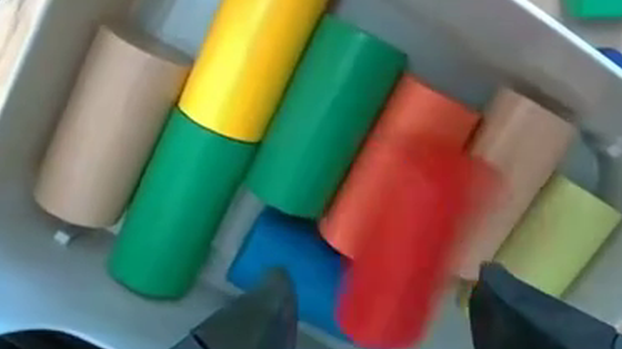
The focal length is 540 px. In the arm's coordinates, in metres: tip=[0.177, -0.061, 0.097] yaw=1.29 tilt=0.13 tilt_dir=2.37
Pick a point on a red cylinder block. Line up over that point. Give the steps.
Red cylinder block: pixel (402, 242)
Spot straight below the gripper: (353, 215)
Gap right in the image ~ 0.014 m
Gap up in the image ~ -0.005 m
Image right, in the arm's axes = (cos(yaw), sin(yaw)) = (cos(1.29), sin(1.29)) = (0.277, 0.961)
Image up, in the arm's axes = (-sin(yaw), cos(yaw)) = (-0.961, 0.277)
Move = gap right * image right + gap up * image up = 0.014 * (0.277, 0.961) + (-0.005) * (-0.961, 0.277) = (0.009, 0.012) m
Target = tip + move = (0.177, -0.061) + (0.009, 0.012) = (0.186, -0.049) m
Length of the move = sqrt(0.009**2 + 0.012**2) = 0.015 m
Lined up to begin with (within 0.02 m)? 0.015 < 0.02, so yes
